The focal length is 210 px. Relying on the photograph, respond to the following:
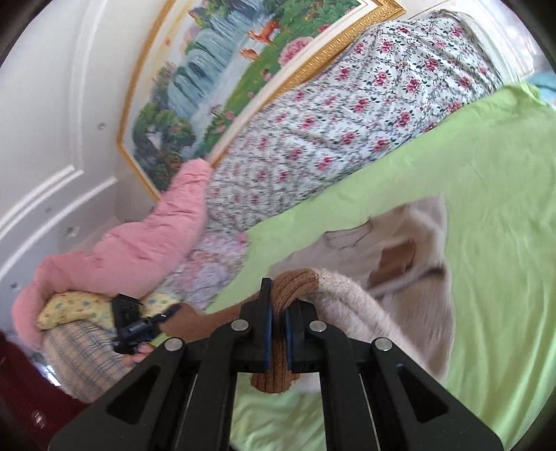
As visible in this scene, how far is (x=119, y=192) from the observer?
7.595ft

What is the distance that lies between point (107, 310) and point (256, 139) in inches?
36.18

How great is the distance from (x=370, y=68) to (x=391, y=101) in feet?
0.400

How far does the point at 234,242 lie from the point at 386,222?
0.758 meters

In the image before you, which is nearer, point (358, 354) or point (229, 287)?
point (358, 354)

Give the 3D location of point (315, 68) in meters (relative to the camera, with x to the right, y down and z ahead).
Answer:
(0.158, -0.641, 0.669)

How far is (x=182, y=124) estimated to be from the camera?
1.165 metres

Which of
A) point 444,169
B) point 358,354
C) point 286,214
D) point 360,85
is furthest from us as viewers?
point 286,214

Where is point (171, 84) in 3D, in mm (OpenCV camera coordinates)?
(-653, -908, 1002)

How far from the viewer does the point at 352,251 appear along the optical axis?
471mm

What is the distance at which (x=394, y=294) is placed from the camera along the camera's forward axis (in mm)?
249

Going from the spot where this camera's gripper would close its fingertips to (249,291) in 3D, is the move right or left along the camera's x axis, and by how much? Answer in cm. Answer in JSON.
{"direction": "left", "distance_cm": 9.4}

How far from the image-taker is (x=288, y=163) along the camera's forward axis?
72.8cm

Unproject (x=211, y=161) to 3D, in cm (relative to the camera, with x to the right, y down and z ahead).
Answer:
(-39.8, -41.1, 123.3)

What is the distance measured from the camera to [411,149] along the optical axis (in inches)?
19.37

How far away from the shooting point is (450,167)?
350 millimetres

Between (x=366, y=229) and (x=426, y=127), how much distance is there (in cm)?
36.4

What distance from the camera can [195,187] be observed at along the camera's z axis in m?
1.104

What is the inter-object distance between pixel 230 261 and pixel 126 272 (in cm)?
49.3

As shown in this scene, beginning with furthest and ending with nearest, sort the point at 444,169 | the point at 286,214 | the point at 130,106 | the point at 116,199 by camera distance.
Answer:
the point at 116,199
the point at 130,106
the point at 286,214
the point at 444,169

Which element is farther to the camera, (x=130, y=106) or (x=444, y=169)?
(x=130, y=106)

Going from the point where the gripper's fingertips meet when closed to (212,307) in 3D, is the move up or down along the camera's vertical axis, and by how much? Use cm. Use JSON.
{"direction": "down", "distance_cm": 28.8}

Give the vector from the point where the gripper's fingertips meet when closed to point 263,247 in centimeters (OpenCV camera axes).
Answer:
(-5.4, 4.1, 75.8)

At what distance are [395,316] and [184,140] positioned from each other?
4.737 ft

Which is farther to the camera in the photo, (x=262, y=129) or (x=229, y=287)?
(x=229, y=287)

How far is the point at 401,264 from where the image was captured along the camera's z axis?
10.73 inches

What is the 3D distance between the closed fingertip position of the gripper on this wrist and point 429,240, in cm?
25.7
